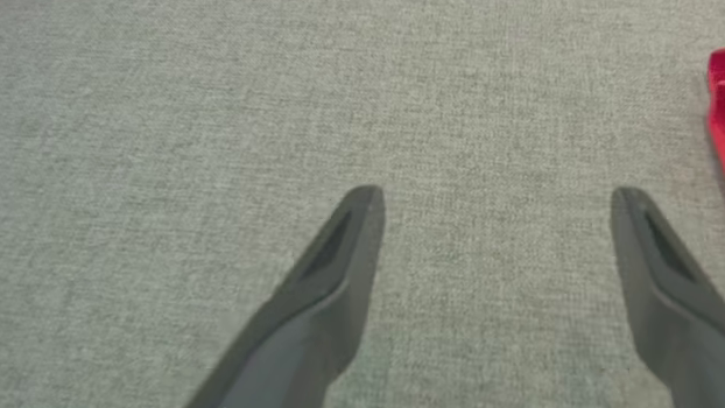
Q: Which is at a greater distance from the camera, point (108, 356) or point (164, 155)?
A: Point (164, 155) sits farther back.
Q: Which is at a greater distance from the camera, point (44, 203) or point (301, 14)?
A: Point (301, 14) sits farther back.
Q: Which is at a greater distance from the camera, point (633, 394) or point (70, 275)?
A: Point (70, 275) sits farther back.
Q: What's the camera depth reading for point (430, 340), in centimeters?
A: The depth is 12.8cm.
Q: need distance point (633, 394) to point (301, 14)
Report lengths in centimeters.
A: I'd say 15.3cm.
Q: Based on this photo, what's the distance between point (108, 356) and point (70, 275), in centimeters?
A: My estimate is 2.4cm.
